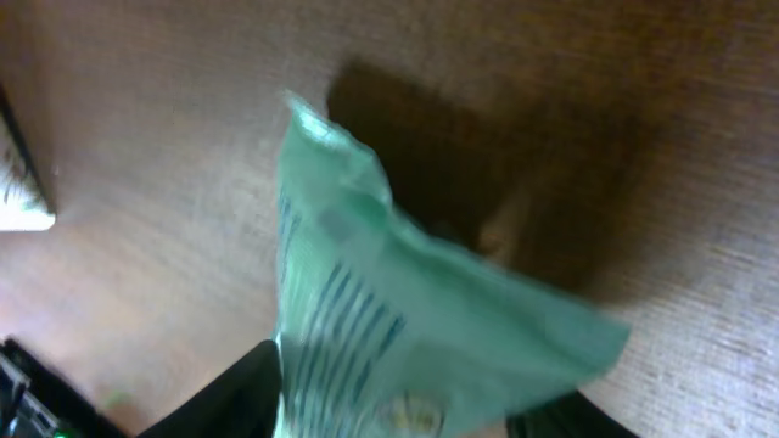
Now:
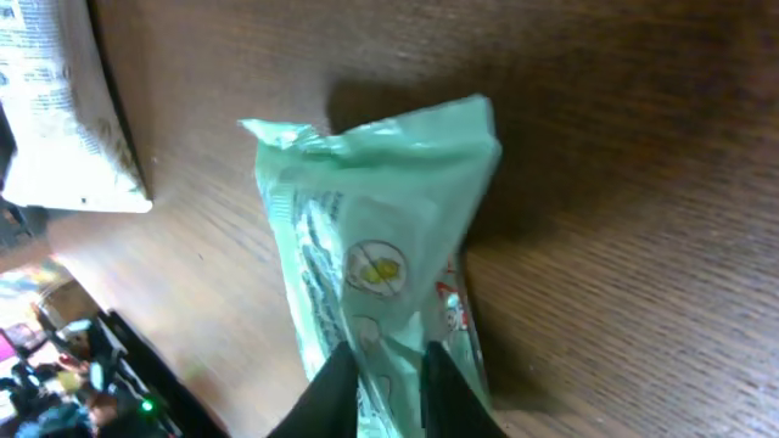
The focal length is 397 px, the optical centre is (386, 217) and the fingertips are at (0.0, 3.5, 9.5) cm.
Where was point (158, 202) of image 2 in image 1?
[62, 218]
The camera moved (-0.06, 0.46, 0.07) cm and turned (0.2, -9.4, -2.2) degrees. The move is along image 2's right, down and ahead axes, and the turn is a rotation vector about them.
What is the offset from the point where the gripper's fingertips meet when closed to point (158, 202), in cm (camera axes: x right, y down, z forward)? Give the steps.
Match in image 1: (62, 218)
Lens distortion: small
Corrected for the turn = (62, 218) rotated by (-0.2, 9.4, 2.2) degrees = (159, 209)
Disparity in y = 209 - 202 = 7 px, too small to triangulate
Estimated depth ≈ 26.1 cm
Right of the camera = (x - centre x) · depth / focal length = (158 - 386) · 26.1 / 397 = -15.0 cm
Down from the camera = (y - centre y) · depth / focal length = (202 - 217) · 26.1 / 397 = -1.0 cm
Offset = (right, down, depth) - fingertips = (-15.0, -1.0, 26.1) - (0.0, 3.5, 9.5) = (-15.0, -4.5, 16.6) cm
Would closing now pinch that exact spot? no
